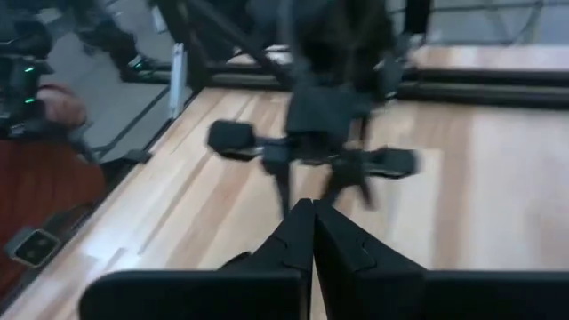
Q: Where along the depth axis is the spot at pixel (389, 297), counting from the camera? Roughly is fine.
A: 2 inches.
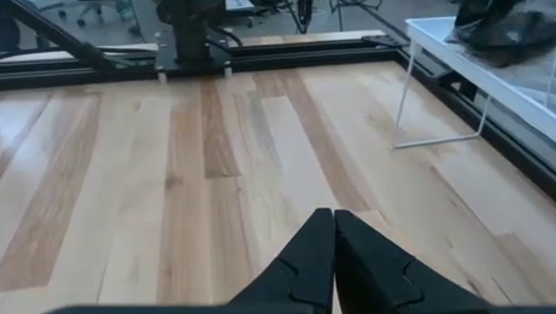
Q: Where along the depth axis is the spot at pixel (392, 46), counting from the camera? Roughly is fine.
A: 29 inches.
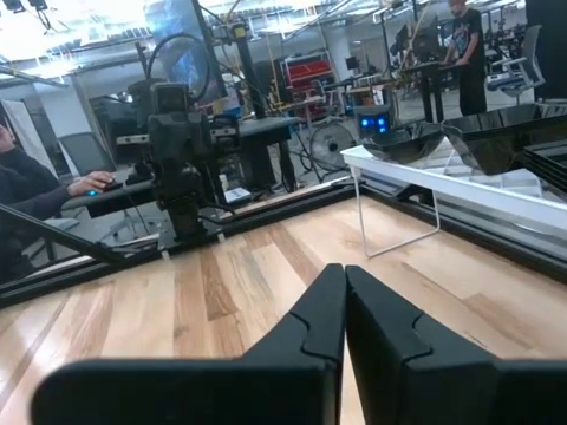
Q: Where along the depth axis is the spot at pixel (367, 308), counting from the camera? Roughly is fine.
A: 3 inches.
